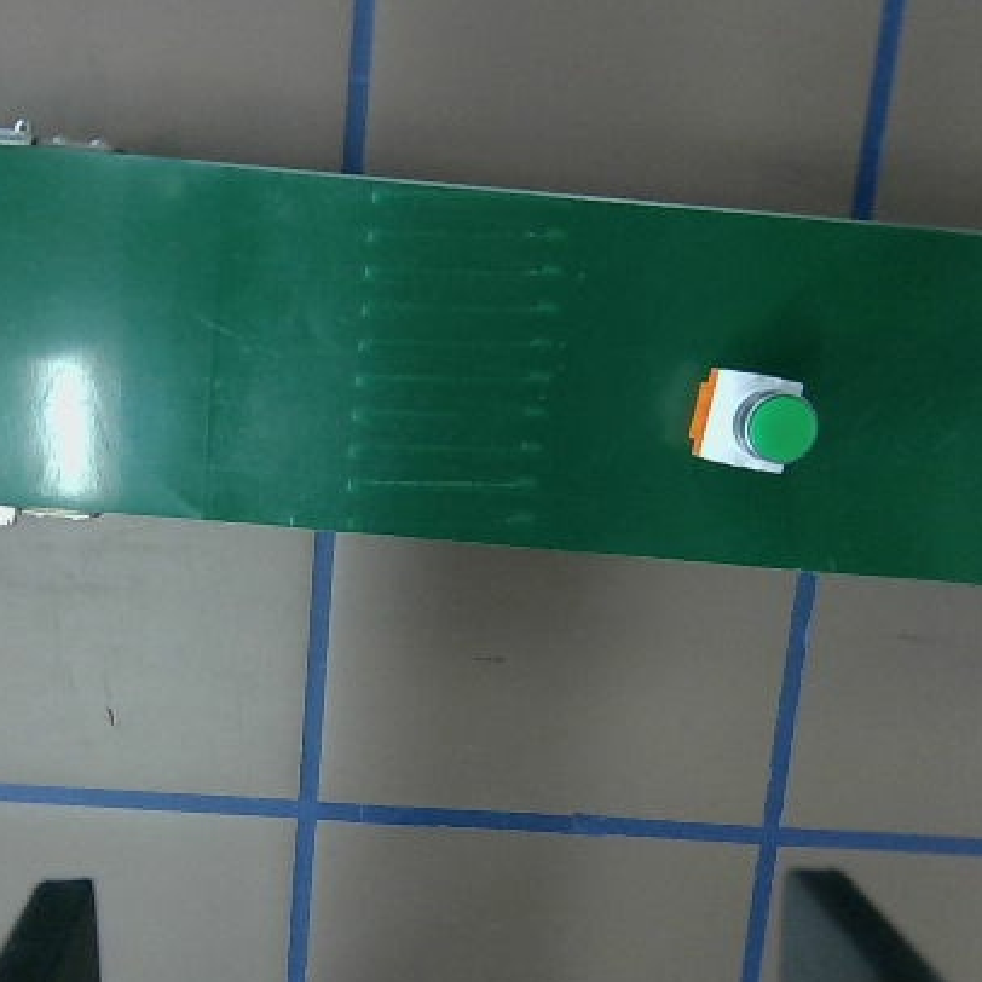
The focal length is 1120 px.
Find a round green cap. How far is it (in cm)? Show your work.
Location: (780, 431)
Endpoints: (746, 429), (816, 429)
Size in pixels = 816 - 746 = 70 px
Physical size ≈ 2.6 cm
Depth = focal length × physical size / size in pixels = 1120 × 2.6 / 70 = 41.6 cm
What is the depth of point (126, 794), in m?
0.577
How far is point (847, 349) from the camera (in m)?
0.472
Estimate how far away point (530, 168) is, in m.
0.527
